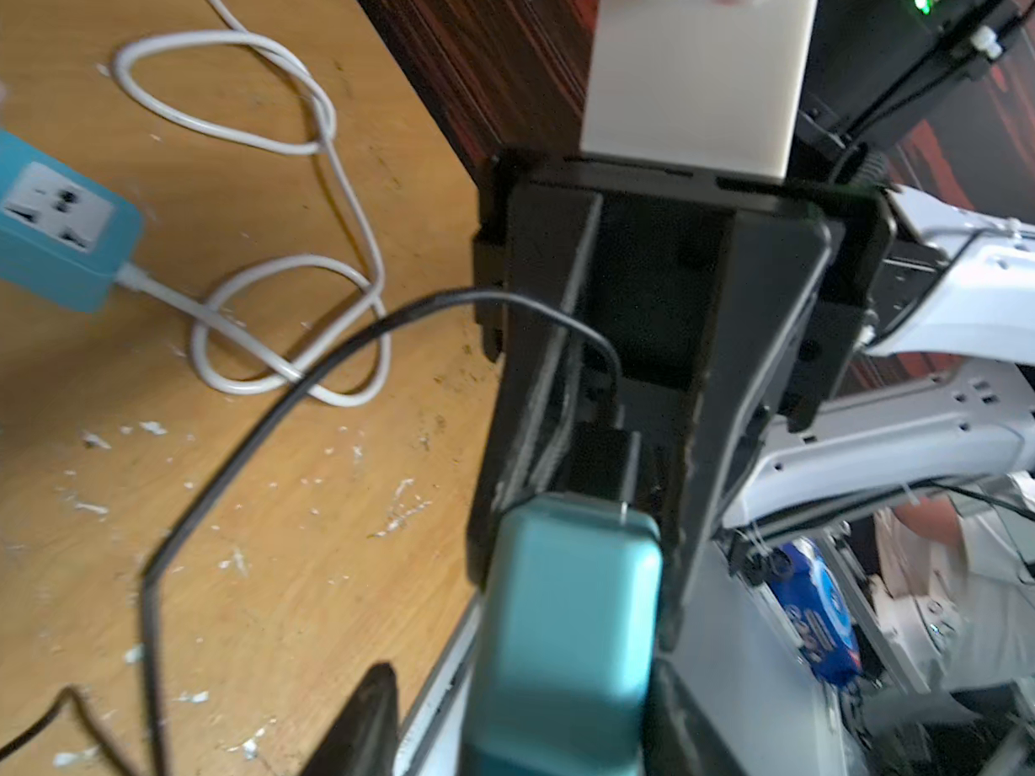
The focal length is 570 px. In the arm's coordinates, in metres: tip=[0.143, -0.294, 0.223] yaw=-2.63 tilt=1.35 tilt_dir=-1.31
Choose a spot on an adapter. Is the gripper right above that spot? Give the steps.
Adapter: at (563, 668)
Spot straight below the gripper: (509, 686)
Gap right in the image ≈ -0.008 m (as if seen from straight overhead; perspective puts the point's pixel right of the landing spot)
Gap up in the image ≈ -0.002 m
Image right, in the arm's axes = (cos(yaw), sin(yaw)) = (cos(-2.63), sin(-2.63)) = (-0.872, -0.490)
Image up, in the arm's axes = (-sin(yaw), cos(yaw)) = (0.490, -0.872)
Move = gap right * image right + gap up * image up = -0.008 * (-0.872, -0.490) + (-0.002) * (0.490, -0.872) = (0.006, 0.006) m
Target = tip + move = (0.143, -0.294) + (0.006, 0.006) = (0.149, -0.288) m
Length of the move = sqrt(0.006^2 + 0.006^2) = 0.008 m
Lined up (within 0.02 m)? 0.008 < 0.02, so yes
